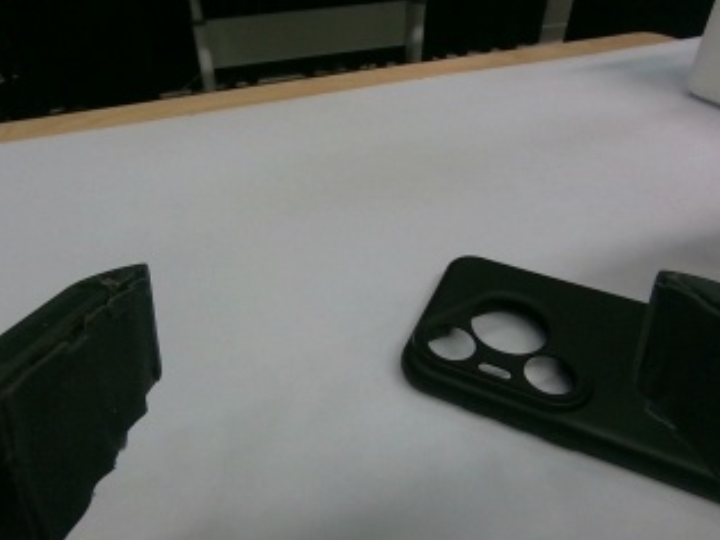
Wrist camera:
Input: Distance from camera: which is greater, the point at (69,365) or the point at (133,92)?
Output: the point at (133,92)
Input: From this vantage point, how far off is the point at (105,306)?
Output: about 0.074m
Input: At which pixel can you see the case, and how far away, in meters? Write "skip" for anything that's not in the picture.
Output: (538,365), 0.182m
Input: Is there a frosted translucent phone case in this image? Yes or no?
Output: no
